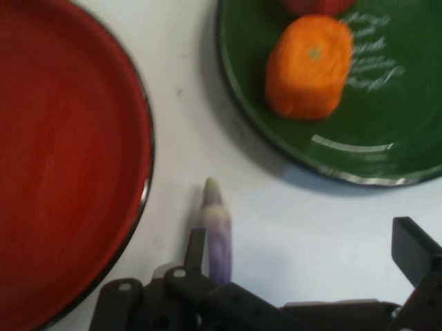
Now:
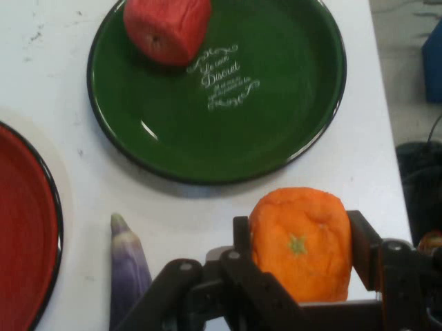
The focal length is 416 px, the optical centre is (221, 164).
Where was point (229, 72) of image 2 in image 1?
[372, 47]
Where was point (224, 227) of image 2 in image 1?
[325, 228]
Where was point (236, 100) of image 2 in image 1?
[371, 84]
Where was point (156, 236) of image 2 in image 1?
[244, 216]
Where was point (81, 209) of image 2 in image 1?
[165, 159]
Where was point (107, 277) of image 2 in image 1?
[179, 246]
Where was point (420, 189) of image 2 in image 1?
out of view
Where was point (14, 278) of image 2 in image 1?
[73, 217]
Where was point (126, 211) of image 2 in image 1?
[215, 176]
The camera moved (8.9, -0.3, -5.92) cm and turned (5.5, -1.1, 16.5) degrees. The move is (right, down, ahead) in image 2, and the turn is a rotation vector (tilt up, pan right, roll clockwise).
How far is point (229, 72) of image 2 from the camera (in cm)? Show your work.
In image 1: (372, 47)
Lens distortion: small
With the camera's turn undone = (372, 47) rotated by (-5.5, 1.1, -16.5) degrees = (344, 50)
Parallax in x = 344 - 229 = 115 px
Pixels from centre = 344 - 221 = 123 px
Depth = (focal length × move right - pixels from centre × move ahead) / parallax = (416 × 8.9 - 123 × (-5.92)) / 115 = (3702.4 - (-728.16)) / 115 = 4430.56 / 115 = 38.5 cm
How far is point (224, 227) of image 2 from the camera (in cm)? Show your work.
In image 1: (325, 228)
Lens distortion: small
With the camera's turn undone = (325, 228) rotated by (-5.5, 1.1, -16.5) degrees = (355, 235)
Parallax in x = 355 - 224 = 131 px
Pixels from centre = 355 - 221 = 134 px
Depth = (focal length × move right - pixels from centre × move ahead) / parallax = (416 × 8.9 - 134 × (-5.92)) / 131 = (3702.4 - (-793.28)) / 131 = 4495.68 / 131 = 34.3 cm
